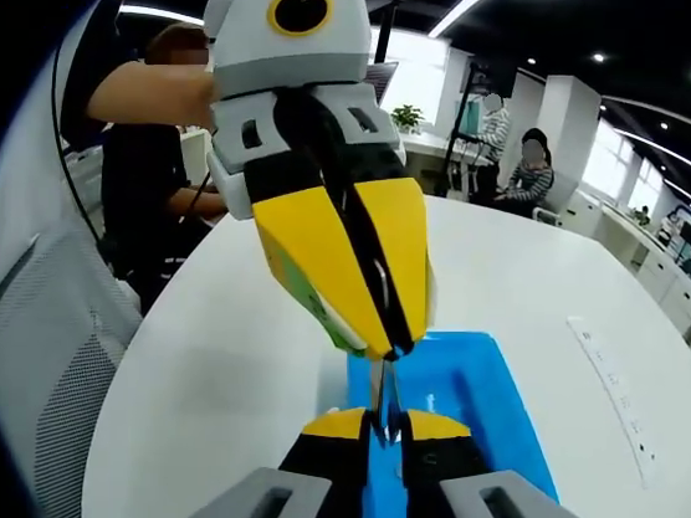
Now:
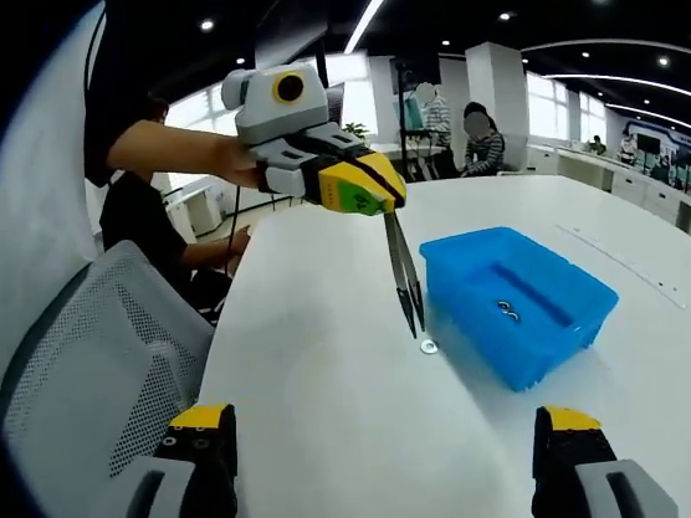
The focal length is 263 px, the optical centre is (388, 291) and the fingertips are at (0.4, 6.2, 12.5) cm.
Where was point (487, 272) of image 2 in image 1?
[445, 379]
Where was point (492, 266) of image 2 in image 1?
[454, 373]
